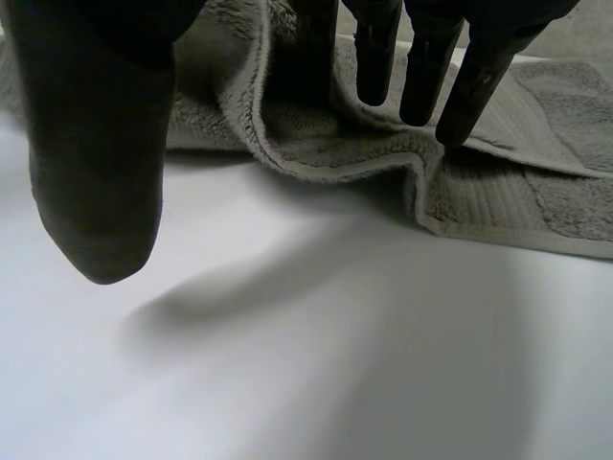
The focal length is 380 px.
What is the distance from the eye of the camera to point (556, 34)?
0.56m

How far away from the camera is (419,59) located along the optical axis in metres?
0.14
